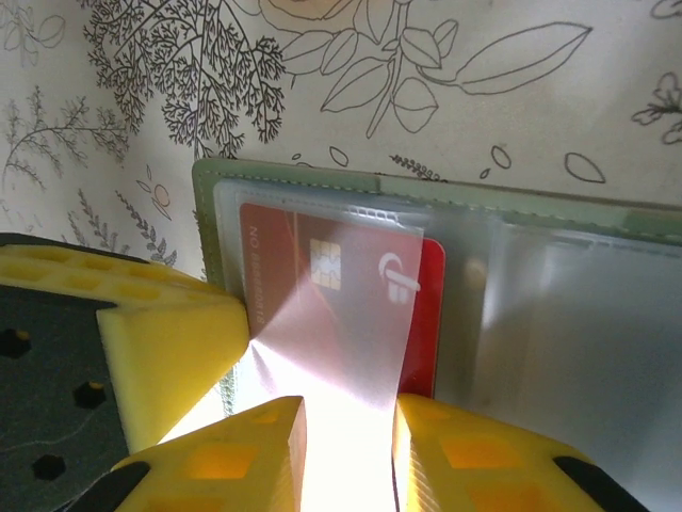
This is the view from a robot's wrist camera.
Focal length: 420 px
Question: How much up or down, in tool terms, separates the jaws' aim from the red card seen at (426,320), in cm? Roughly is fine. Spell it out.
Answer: Up: two centimetres.

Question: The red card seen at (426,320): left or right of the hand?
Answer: Right.

